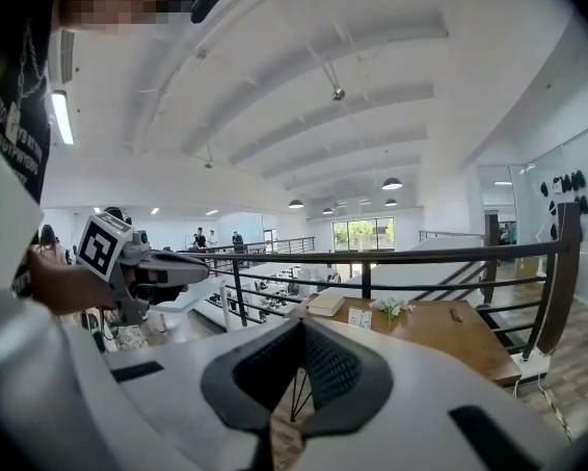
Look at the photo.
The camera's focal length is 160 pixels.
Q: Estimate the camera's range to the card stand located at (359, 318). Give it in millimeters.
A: approx. 527 millimeters
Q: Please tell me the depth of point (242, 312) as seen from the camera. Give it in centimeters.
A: approx. 174.8 centimeters
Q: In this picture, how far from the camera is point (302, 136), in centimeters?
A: approx. 383.0 centimeters
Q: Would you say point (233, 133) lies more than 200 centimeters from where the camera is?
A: yes
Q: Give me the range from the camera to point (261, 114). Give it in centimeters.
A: approx. 292.5 centimeters
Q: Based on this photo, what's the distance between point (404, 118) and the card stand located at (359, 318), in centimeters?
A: approx. 456.1 centimeters
